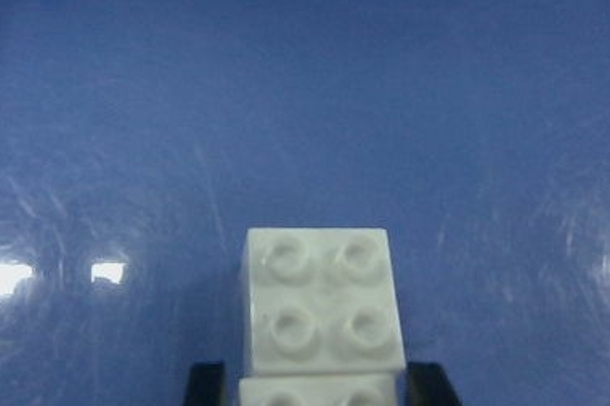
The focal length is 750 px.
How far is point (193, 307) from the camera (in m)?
0.178
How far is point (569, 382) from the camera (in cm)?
17.8
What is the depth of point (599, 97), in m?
0.225
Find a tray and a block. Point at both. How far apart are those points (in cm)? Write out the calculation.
Tray: at (127, 50), depth ≈ 21.6 cm
Block: at (320, 315), depth ≈ 16.1 cm
Gap across the image ≈ 8.2 cm
Depth gap = 21.6 - 16.1 = 5.5 cm
Total distance = √(gap across the image² + depth gap²) = √(8.2² + 5.5²) = 9.9 cm
